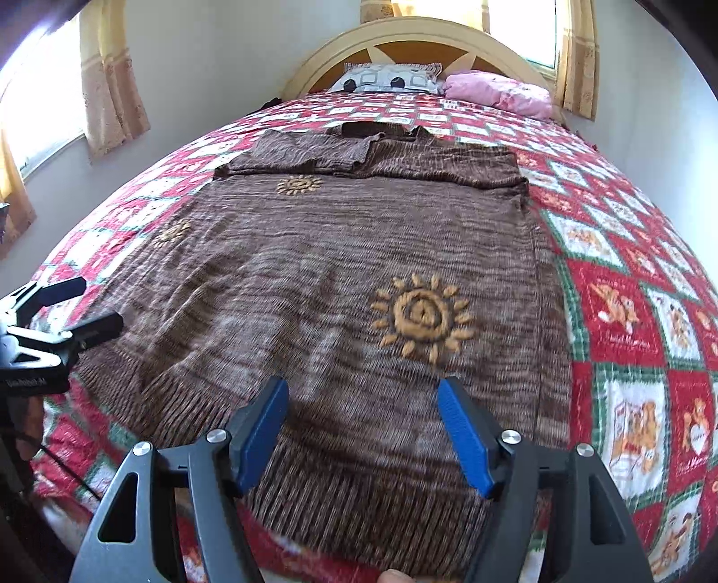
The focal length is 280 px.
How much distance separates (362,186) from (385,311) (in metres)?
0.174

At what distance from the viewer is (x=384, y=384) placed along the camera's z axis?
0.403 feet

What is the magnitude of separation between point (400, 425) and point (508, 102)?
4.730 ft

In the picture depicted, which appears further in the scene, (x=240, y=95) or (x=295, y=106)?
(x=240, y=95)

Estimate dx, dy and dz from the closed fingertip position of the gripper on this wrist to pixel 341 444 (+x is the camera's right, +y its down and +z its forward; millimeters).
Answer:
(-10, 22, -23)

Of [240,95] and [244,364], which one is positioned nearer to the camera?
[244,364]

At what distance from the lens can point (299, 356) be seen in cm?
13.4

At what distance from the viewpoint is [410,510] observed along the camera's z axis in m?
0.086

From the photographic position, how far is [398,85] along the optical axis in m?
1.078

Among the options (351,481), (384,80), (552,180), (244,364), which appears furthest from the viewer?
(384,80)

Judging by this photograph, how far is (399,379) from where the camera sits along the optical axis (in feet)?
0.405

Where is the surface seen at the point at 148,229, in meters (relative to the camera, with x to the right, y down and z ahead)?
(-0.276, -0.101, 0.266)

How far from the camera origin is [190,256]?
8.15 inches

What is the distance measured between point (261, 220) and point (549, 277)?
240mm

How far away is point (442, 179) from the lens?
0.266 meters

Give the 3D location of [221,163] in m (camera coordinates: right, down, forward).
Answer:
(-0.259, -0.267, 0.411)

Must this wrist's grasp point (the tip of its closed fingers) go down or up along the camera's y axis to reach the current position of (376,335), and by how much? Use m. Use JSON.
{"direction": "up", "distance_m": 0.022}

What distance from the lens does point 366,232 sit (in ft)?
0.659

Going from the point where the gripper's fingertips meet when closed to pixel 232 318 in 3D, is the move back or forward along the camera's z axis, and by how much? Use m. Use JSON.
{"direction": "forward", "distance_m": 0.025}

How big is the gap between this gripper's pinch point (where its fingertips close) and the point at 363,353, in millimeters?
15

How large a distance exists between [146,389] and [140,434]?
1.11 inches

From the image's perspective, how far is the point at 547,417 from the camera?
0.099 m

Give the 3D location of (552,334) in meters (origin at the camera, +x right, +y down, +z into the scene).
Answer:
(0.105, 0.015, 0.125)

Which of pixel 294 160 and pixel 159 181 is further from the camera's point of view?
pixel 159 181

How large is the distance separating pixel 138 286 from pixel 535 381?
0.952 ft

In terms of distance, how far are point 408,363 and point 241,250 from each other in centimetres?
15.6

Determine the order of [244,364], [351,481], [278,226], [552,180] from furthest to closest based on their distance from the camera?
1. [552,180]
2. [278,226]
3. [244,364]
4. [351,481]
